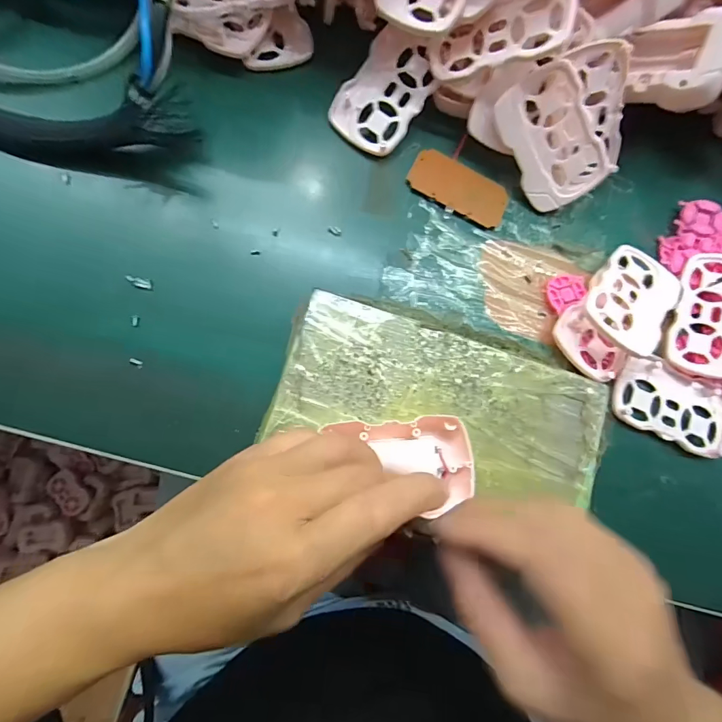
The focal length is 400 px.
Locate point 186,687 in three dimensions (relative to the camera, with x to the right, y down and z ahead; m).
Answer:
(-0.135, 0.253, 0.312)

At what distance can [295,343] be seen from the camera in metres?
0.242

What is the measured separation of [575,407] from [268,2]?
0.343m

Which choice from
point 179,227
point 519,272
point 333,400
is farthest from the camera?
point 519,272

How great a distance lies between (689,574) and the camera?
0.275 m

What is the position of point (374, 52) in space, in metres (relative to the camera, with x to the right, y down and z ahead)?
(0.010, -0.218, 0.285)

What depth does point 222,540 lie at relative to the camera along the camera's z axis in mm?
152

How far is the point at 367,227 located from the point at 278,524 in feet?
0.691

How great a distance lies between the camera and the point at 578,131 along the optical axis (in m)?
0.274

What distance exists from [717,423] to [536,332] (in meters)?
0.150

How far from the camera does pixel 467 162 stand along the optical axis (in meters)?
0.303

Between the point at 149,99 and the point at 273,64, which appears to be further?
the point at 273,64

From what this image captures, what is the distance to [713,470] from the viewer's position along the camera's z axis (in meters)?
0.293

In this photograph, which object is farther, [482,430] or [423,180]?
[423,180]

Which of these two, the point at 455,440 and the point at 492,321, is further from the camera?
the point at 492,321

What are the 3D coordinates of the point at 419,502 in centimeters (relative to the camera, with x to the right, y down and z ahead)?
(2.3, 5.5, 15.7)

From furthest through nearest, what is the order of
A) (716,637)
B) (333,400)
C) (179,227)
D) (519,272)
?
(716,637)
(519,272)
(179,227)
(333,400)

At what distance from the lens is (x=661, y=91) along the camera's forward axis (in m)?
0.272

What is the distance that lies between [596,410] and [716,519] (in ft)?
0.433

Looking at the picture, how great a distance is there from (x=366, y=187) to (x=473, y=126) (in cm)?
8.8

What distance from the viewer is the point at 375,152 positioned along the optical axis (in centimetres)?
29.2

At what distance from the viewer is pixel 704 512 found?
28.8 cm

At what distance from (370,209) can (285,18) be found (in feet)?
0.498
